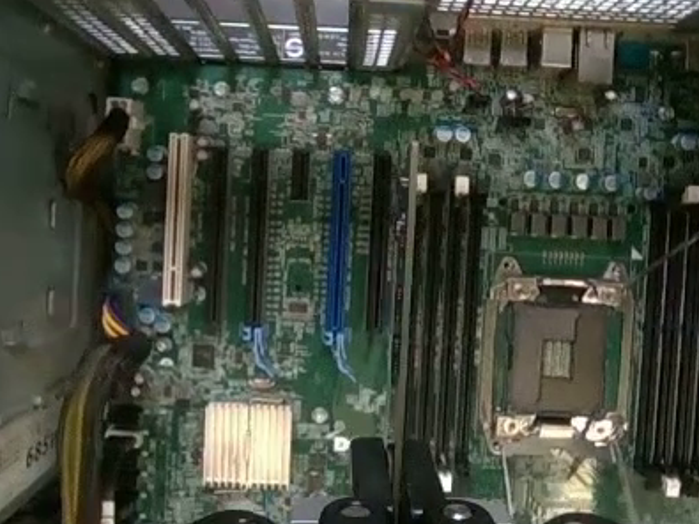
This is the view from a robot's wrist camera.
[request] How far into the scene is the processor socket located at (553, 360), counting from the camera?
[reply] In this image, the depth of the processor socket located at (553, 360) is roughly 0.362 m.
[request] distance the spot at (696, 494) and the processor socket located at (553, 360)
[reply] The distance from the spot at (696, 494) to the processor socket located at (553, 360) is 0.099 m.
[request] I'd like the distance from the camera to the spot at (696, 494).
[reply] The range from the camera to the spot at (696, 494) is 0.357 m.
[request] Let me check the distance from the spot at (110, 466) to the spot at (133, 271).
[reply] In the real scene, the spot at (110, 466) and the spot at (133, 271) are separated by 0.096 m, point to point.
